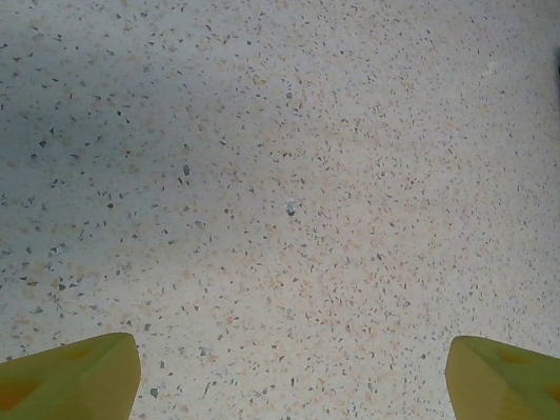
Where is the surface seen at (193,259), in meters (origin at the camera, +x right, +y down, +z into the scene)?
(-0.042, 0.024, 0.202)

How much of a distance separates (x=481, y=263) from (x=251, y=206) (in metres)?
0.20

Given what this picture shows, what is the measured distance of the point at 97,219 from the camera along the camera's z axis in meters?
0.18

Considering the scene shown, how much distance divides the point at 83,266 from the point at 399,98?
9.56 inches

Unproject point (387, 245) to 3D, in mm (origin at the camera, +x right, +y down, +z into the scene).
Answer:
(72, 24, 271)

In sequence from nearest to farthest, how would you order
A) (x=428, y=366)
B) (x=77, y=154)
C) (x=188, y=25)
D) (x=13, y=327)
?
1. (x=13, y=327)
2. (x=77, y=154)
3. (x=188, y=25)
4. (x=428, y=366)

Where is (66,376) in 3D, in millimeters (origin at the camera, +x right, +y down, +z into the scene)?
(-37, 29, 71)

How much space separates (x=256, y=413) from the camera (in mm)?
204

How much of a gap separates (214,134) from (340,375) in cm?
15.2

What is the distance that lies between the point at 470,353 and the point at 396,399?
194 mm

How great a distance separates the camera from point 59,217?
0.17 m

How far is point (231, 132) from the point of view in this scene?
0.23m

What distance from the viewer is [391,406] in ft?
0.81

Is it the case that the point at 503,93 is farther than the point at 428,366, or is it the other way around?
the point at 503,93

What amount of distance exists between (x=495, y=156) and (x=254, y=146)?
0.803 ft

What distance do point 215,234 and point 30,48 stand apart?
0.12 metres

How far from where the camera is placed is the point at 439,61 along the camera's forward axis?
1.124ft

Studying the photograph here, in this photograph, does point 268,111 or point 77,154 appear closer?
point 77,154

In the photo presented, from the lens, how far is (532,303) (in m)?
0.35

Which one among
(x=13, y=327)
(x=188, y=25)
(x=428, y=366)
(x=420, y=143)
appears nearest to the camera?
(x=13, y=327)

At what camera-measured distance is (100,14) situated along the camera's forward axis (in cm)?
20.0

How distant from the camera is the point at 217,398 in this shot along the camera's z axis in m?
0.20

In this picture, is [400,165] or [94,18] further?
[400,165]
